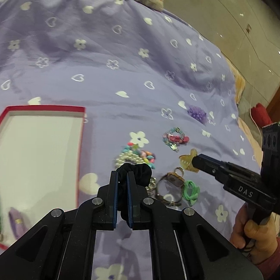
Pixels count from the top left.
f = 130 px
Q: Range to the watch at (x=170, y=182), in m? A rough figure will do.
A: 0.25 metres
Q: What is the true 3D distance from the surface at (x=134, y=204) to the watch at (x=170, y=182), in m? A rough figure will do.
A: 0.18 metres
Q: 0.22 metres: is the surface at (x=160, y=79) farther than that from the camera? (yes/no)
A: yes
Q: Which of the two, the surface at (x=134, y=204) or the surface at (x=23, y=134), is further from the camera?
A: the surface at (x=23, y=134)
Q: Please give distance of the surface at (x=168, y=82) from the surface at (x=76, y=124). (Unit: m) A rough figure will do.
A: 0.42 metres
